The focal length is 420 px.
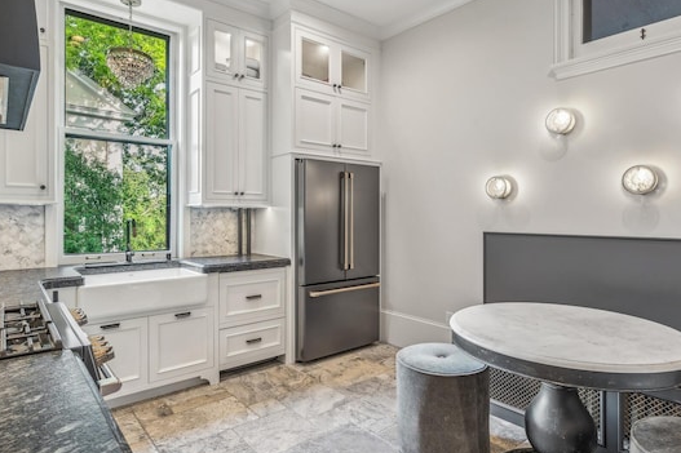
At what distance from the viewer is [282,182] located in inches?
142

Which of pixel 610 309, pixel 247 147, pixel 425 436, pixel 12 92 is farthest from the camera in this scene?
pixel 247 147

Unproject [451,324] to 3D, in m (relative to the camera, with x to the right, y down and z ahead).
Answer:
(0.52, 0.46, 1.98)

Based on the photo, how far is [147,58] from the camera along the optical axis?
2947 mm

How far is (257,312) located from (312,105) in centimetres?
182

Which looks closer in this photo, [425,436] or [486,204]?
[425,436]

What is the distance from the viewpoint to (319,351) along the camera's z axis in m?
3.59

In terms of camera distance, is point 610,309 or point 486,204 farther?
point 486,204

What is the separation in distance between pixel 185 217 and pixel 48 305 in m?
2.06

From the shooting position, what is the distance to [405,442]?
219 cm

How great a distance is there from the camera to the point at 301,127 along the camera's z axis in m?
3.59

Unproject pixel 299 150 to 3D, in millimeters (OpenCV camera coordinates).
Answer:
(-351, -649, 3563)

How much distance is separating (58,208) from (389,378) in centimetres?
277

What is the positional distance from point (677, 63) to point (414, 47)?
2062 mm

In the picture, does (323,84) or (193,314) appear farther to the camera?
(323,84)

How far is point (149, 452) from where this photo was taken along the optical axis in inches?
88.4

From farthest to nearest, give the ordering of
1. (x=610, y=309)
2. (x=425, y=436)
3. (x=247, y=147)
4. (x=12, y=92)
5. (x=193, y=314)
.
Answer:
(x=247, y=147), (x=193, y=314), (x=610, y=309), (x=425, y=436), (x=12, y=92)

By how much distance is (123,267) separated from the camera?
10.3 ft

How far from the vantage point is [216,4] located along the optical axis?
3.40 m

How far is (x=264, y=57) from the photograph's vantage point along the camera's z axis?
3703mm

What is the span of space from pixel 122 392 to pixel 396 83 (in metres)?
3.39

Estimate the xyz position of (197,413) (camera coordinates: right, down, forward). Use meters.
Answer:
(-0.91, 1.18, 2.68)

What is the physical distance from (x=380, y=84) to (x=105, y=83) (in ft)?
8.02
